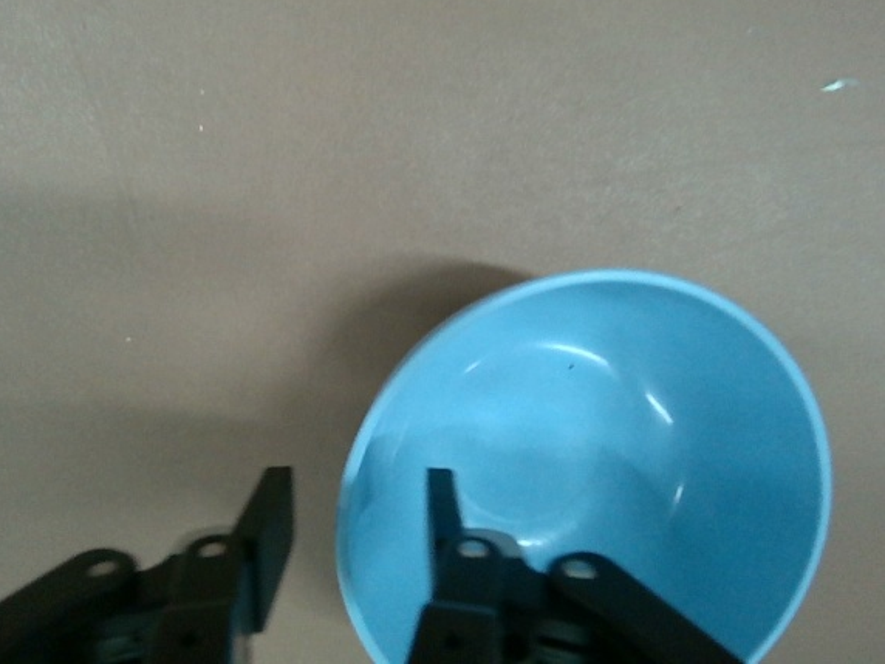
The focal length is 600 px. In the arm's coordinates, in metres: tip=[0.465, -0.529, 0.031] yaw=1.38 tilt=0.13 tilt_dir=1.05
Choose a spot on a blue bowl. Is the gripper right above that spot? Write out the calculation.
Blue bowl: at (611, 412)
Where the gripper would land: (357, 525)
Gap right in the picture ~ 0.083 m
Gap up in the picture ~ 0.021 m
Picture right, in the arm's axes = (cos(yaw), sin(yaw)) = (cos(1.38), sin(1.38)) = (0.190, 0.982)
Picture up, in the arm's axes = (-sin(yaw), cos(yaw)) = (-0.982, 0.190)
Move = gap right * picture right + gap up * picture up = 0.083 * (0.190, 0.982) + 0.021 * (-0.982, 0.190) = (-0.005, 0.085) m
Goal = tip + move = (0.465, -0.529) + (-0.005, 0.085) = (0.460, -0.444) m
Length of the move = sqrt((-0.005)**2 + 0.085**2) = 0.085 m
Lined up (within 0.02 m)? 0.085 >= 0.02, so no
